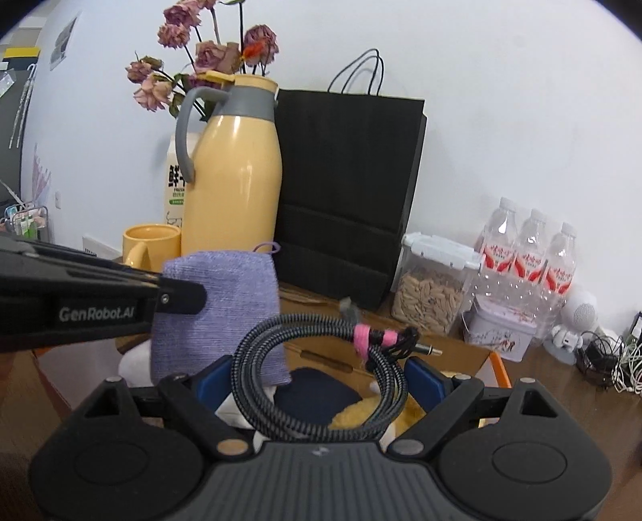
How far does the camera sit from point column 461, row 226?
Around 47.8 centimetres.
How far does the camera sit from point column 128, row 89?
Around 66.2 centimetres.
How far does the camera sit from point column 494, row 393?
Around 8.0 centimetres.
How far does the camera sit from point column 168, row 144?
Around 66.0 centimetres.
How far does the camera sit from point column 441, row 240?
Around 44.7 centimetres.
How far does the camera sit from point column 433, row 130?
Around 44.1 centimetres.
